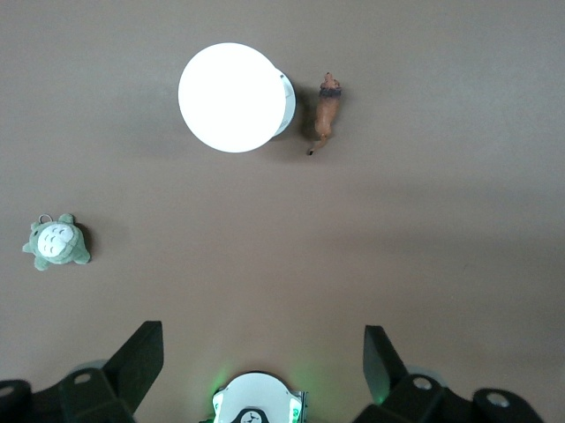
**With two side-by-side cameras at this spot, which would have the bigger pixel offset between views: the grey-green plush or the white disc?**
The white disc

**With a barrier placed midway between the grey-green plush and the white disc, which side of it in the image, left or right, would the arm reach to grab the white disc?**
Right

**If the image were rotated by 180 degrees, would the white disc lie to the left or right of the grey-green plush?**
Left

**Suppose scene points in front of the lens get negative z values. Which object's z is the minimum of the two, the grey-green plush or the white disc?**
The grey-green plush

